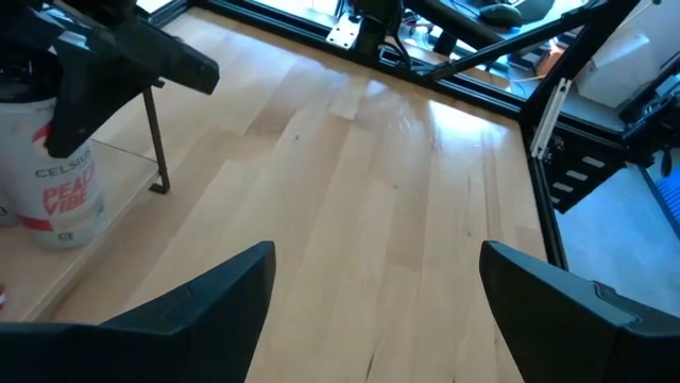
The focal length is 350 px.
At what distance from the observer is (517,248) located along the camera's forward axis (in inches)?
19.28

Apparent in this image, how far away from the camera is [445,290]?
41.6 cm

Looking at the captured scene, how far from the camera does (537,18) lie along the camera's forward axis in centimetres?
95.4

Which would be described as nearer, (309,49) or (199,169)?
(199,169)

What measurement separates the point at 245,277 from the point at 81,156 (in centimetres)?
24.7

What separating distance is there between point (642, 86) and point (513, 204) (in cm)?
330.5

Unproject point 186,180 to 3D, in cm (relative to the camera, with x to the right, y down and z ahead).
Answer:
(-19.3, -1.8, 42.3)

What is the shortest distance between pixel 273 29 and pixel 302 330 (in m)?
0.597

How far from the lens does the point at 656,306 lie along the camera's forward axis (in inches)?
65.31

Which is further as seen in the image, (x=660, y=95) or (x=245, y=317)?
(x=660, y=95)

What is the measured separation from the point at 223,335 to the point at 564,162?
85.5cm

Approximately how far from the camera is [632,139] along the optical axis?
71.6 cm

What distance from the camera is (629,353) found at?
0.055 m

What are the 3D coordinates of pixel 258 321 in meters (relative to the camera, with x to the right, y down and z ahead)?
(-0.023, 0.034, 0.093)

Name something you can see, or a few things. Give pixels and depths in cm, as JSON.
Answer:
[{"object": "white can", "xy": [58, 181], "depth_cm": 24.6}]

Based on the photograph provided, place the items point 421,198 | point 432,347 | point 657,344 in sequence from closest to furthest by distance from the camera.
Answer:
point 657,344 < point 432,347 < point 421,198

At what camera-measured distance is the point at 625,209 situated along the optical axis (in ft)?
6.995

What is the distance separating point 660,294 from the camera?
1726 mm
